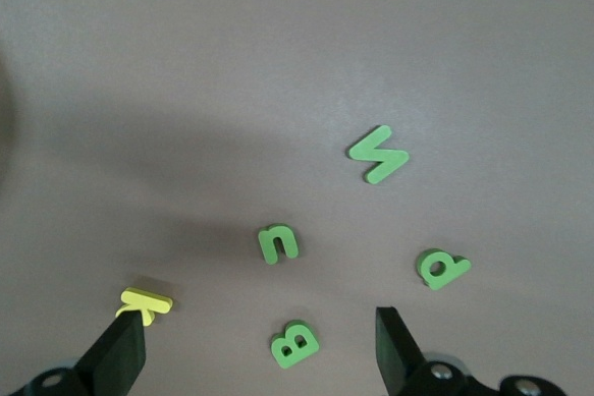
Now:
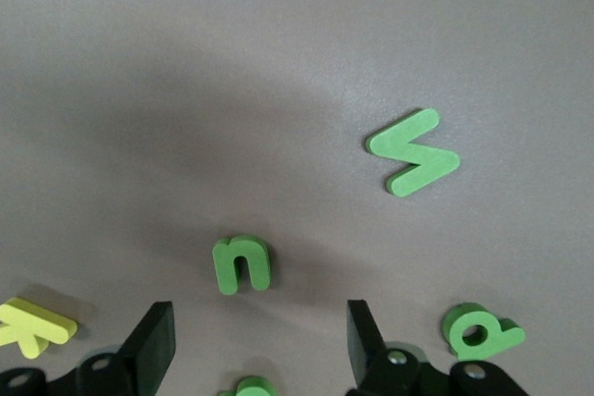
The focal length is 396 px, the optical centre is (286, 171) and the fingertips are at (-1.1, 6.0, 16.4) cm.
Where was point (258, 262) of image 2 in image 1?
[289, 240]
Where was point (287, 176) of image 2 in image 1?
[299, 181]
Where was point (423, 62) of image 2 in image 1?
[375, 96]
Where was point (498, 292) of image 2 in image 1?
[449, 238]
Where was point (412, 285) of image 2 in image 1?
[392, 242]
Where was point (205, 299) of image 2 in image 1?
[257, 269]
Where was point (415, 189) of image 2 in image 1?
[383, 178]
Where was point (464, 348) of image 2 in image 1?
[432, 279]
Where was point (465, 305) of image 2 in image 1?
[428, 250]
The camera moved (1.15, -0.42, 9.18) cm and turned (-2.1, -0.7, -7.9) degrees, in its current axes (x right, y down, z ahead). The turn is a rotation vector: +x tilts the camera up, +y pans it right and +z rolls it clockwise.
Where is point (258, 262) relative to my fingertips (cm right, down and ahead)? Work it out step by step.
In image 1: (289, 240)
Lens distortion: small
With the camera's turn undone = (289, 240) rotated by (2.1, 0.7, 7.9) degrees = (285, 225)
Shift in y = 225 - 262 = -37 px
Pixels from centre = 225 - 171 = 54 px
Depth = (focal length · move down - pixels from centre · move ahead) / shift = (396 · (-0.42) - 54 · 9.18) / (-37) = (-166.32 - 495.72) / (-37) = -662.04 / (-37) = 17.9 cm
Right of the camera = (x - centre x) · depth / focal length = (258 - 286) · 17.9 / 396 = -1.3 cm
Down from the camera = (y - centre y) · depth / focal length = (262 - 171) · 17.9 / 396 = 4.1 cm
From the fingertips = (right, down, depth) - fingertips = (-1.3, 4.1, 17.9) - (-1.1, 6.0, 16.4) = (-0.2, -1.9, 1.5) cm
Would closing now pinch that exact spot? no
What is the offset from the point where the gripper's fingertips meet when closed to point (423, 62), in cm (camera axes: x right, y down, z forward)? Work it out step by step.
In image 1: (375, 96)
Lens distortion: small
With the camera's turn undone = (375, 96) rotated by (2.1, 0.7, 7.9) degrees = (391, 94)
Shift in x = 391 - 423 = -32 px
Pixels from centre = 391 - 286 = 105 px
Depth = (focal length · move right - pixels from centre · move ahead) / shift = (396 · 1.15 - 105 · 9.18) / (-32) = (455.4 - 963.9) / (-32) = -508.5 / (-32) = 15.9 cm
Right of the camera = (x - centre x) · depth / focal length = (423 - 286) · 15.9 / 396 = 5.5 cm
Down from the camera = (y - centre y) · depth / focal length = (62 - 171) · 15.9 / 396 = -4.4 cm
From the fingertips = (right, down, depth) - fingertips = (5.5, -4.4, 15.9) - (-1.1, 6.0, 16.4) = (6.6, -10.4, -0.5) cm
Would closing now pinch that exact spot? no
